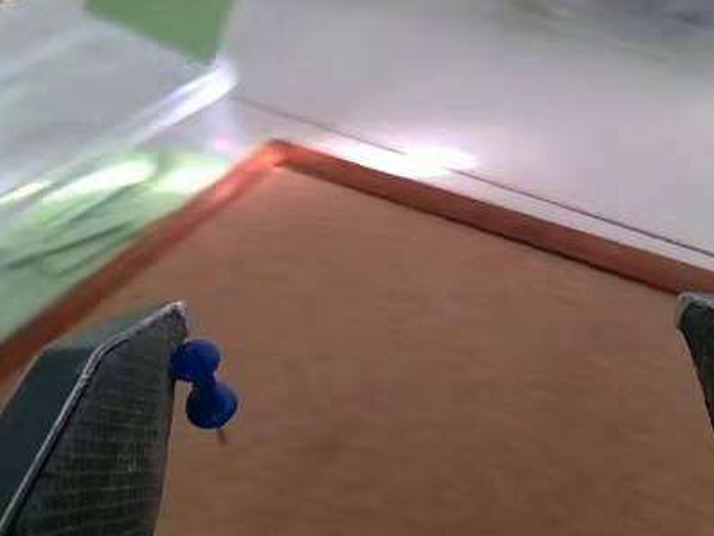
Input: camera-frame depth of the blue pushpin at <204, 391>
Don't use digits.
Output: Four inches
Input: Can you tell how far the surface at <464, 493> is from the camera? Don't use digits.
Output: Nine inches
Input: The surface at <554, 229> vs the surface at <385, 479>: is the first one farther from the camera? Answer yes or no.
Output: Yes
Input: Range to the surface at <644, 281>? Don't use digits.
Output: Eleven inches
